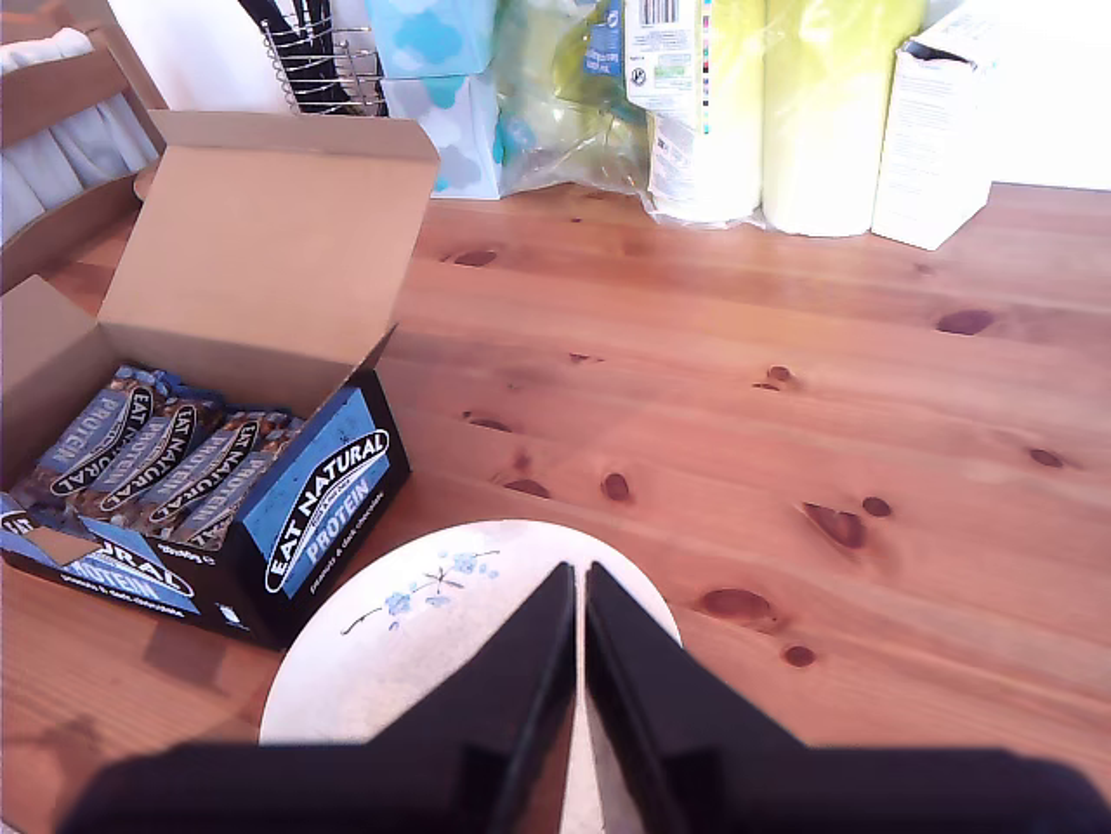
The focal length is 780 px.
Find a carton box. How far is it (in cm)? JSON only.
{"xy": [934, 169], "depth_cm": 59.5}
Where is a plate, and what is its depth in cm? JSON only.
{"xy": [414, 615], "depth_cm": 41.5}
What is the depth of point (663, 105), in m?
0.631
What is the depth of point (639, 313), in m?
0.619
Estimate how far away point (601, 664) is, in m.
0.104
